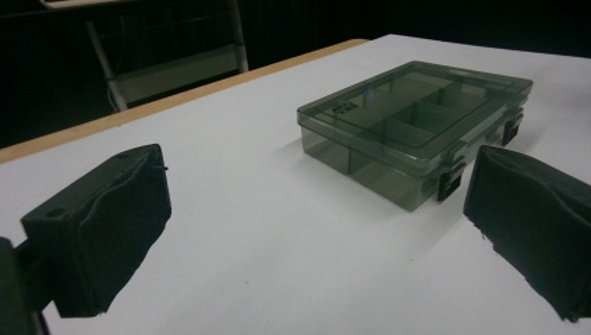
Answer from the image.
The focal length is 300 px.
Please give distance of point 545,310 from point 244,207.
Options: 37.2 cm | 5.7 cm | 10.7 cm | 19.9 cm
19.9 cm
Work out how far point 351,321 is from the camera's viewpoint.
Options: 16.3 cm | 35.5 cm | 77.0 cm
16.3 cm
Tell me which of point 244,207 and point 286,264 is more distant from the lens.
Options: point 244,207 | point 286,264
point 244,207
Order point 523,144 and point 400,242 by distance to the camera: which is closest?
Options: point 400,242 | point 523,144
point 400,242
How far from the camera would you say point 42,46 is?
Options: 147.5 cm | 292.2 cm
147.5 cm
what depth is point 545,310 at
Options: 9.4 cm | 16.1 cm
16.1 cm
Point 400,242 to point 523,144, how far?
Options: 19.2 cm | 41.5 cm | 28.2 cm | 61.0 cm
19.2 cm
